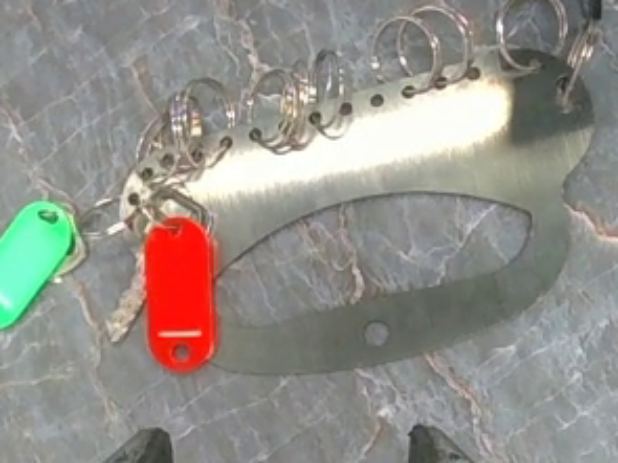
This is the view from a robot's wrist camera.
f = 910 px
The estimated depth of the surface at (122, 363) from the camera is 293 mm.
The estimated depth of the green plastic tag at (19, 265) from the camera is 302 mm.
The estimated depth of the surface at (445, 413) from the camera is 265 mm.
